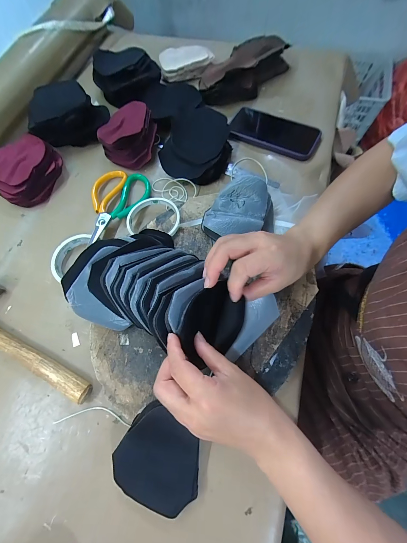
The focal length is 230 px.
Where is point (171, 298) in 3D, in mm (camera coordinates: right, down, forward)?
(-35, 30, 244)

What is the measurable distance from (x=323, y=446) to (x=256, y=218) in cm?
33.7

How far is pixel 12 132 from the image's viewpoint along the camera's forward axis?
444 mm

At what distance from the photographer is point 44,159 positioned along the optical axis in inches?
15.66

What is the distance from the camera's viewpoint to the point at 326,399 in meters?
0.364

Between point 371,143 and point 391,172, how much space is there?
1127mm

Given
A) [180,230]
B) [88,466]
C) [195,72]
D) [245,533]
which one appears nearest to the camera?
[245,533]

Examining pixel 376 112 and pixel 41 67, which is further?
pixel 376 112

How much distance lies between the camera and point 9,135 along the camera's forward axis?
1.452 feet

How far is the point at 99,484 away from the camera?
0.249 m

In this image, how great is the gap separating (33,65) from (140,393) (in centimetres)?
73.1

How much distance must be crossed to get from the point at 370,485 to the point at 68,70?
3.345 ft

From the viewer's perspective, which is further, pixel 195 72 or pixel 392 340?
pixel 195 72

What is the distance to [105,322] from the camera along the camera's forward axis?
0.970 ft

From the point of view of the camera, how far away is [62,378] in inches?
11.09

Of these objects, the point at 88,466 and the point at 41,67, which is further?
the point at 41,67

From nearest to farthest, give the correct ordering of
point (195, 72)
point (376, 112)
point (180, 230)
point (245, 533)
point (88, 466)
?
1. point (245, 533)
2. point (88, 466)
3. point (180, 230)
4. point (195, 72)
5. point (376, 112)

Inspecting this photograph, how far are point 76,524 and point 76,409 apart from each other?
0.115m

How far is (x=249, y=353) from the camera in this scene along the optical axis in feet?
0.975

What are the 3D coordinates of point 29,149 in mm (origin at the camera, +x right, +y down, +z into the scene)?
(-299, -205, 394)

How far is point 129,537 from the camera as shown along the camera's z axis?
0.231 meters

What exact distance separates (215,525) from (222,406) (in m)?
0.168

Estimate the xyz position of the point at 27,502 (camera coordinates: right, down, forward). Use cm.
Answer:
(-20.3, 26.6, 24.5)
